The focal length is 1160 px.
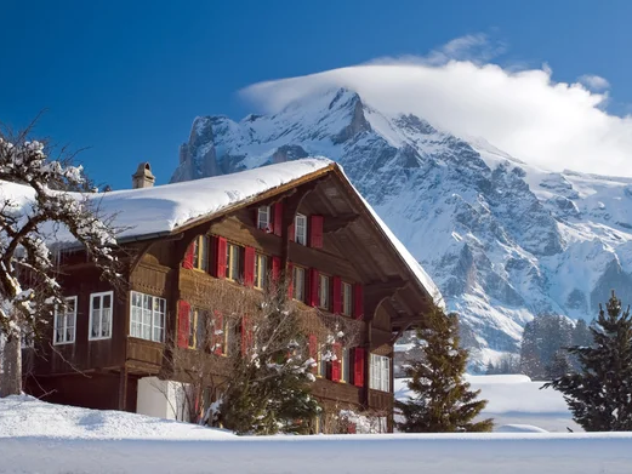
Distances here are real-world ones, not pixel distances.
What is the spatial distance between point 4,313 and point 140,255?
710 centimetres

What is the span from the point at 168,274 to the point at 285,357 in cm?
469

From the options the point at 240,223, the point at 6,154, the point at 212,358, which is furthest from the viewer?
the point at 240,223

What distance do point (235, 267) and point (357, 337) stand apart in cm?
653

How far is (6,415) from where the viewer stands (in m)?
23.9

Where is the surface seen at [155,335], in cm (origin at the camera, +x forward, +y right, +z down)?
(3119, -429, 263)

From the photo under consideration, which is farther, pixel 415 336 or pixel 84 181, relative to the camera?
pixel 415 336

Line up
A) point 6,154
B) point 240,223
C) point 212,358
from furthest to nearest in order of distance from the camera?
point 240,223
point 212,358
point 6,154

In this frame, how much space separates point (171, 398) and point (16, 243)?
8.35 meters

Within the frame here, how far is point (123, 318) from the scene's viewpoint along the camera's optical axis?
99.0 ft

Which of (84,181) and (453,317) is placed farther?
(453,317)

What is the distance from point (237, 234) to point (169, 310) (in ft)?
13.1

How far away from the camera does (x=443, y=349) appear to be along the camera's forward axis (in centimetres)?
3558

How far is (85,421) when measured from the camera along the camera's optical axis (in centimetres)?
2468

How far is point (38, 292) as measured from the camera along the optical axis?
26.5 meters

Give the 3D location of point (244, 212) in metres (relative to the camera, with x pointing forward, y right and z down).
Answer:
(35.26, -2.17, -0.74)

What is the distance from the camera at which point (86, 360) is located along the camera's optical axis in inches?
1210

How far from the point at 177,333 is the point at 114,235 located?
19.6ft

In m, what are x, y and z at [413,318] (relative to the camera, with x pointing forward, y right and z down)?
(42.48, 3.55, 2.97)

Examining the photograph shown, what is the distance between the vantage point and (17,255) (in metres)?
30.5

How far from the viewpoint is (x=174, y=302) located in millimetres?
31597

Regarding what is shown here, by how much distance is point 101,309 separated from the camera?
30.7m

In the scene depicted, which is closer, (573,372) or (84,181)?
(84,181)
